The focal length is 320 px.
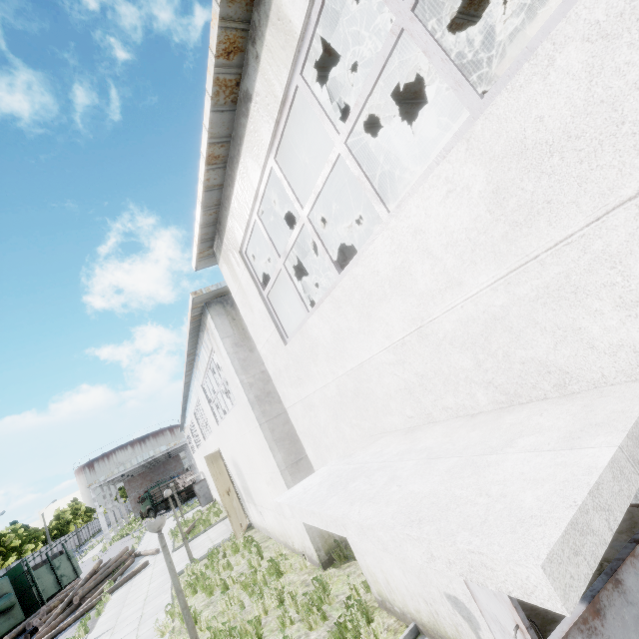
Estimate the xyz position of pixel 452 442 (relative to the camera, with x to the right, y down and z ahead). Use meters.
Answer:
(1.01, 0.93, 2.42)

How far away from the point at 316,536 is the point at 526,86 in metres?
9.61

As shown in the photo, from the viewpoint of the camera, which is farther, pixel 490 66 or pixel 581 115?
pixel 490 66

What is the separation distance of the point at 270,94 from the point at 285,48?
0.54 metres

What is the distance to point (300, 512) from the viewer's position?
2.88m

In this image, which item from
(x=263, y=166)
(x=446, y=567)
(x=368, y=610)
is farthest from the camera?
(x=368, y=610)

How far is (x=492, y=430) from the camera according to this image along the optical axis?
2234 mm

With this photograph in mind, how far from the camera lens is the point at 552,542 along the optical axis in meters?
1.03

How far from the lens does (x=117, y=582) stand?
1722 centimetres

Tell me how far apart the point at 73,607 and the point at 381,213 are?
2566 centimetres

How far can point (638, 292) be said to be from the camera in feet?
5.65

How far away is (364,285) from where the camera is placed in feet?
11.5

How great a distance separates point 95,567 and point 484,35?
30640mm

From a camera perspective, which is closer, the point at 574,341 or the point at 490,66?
the point at 574,341

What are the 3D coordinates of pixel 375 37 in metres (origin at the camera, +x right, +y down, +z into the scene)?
(0.87, -4.36, 4.93)

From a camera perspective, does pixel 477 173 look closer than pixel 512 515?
No

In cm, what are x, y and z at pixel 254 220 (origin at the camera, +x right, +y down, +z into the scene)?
(-110, -168, 540)

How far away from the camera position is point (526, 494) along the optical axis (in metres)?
1.34

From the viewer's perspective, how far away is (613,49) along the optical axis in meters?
1.54

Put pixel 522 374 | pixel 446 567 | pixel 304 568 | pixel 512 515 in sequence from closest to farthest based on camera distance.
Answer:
pixel 512 515, pixel 446 567, pixel 522 374, pixel 304 568

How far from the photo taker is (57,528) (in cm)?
7562

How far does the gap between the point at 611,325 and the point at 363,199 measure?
883 centimetres

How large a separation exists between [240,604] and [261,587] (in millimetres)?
676
